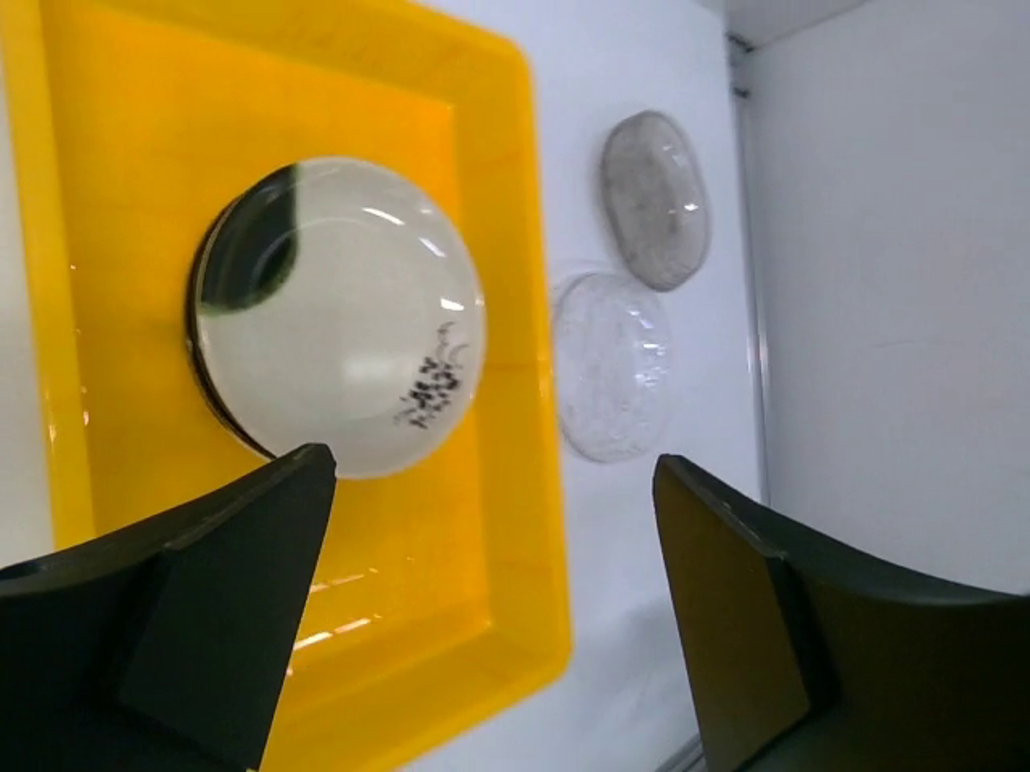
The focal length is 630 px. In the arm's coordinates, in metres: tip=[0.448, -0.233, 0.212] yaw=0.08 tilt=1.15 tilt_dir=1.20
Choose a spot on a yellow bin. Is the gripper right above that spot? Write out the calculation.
Yellow bin: pixel (155, 105)
Where the gripper would land: (203, 448)
Gap right in the picture: about -0.030 m
Gap up in the picture: about 0.155 m
Picture right, in the arm's axes = (cos(yaw), sin(yaw)) = (cos(0.08), sin(0.08)) = (0.997, 0.080)
Picture up, in the arm's axes = (-sin(yaw), cos(yaw)) = (-0.080, 0.997)
Move = gap right * picture right + gap up * picture up = -0.030 * (0.997, 0.080) + 0.155 * (-0.080, 0.997) = (-0.042, 0.152) m
Goal = tip + move = (0.448, -0.233) + (-0.042, 0.152) = (0.406, -0.081) m
Length of the move = sqrt((-0.042)^2 + 0.152^2) = 0.158 m
Lined up (within 0.02 m)? 0.158 >= 0.02, so no
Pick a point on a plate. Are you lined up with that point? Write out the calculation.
Plate: pixel (333, 306)
Where the gripper would land: (203, 448)
Gap right in the picture: about 0.044 m
Gap up in the picture: about 0.069 m
Picture right, in the arm's axes = (cos(yaw), sin(yaw)) = (cos(0.08), sin(0.08)) = (0.997, 0.080)
Picture up, in the arm's axes = (-sin(yaw), cos(yaw)) = (-0.080, 0.997)
Move = gap right * picture right + gap up * picture up = 0.044 * (0.997, 0.080) + 0.069 * (-0.080, 0.997) = (0.038, 0.072) m
Goal = tip + move = (0.448, -0.233) + (0.038, 0.072) = (0.486, -0.161) m
Length of the move = sqrt(0.038^2 + 0.072^2) = 0.081 m
Lined up (within 0.02 m)? 0.081 >= 0.02, so no
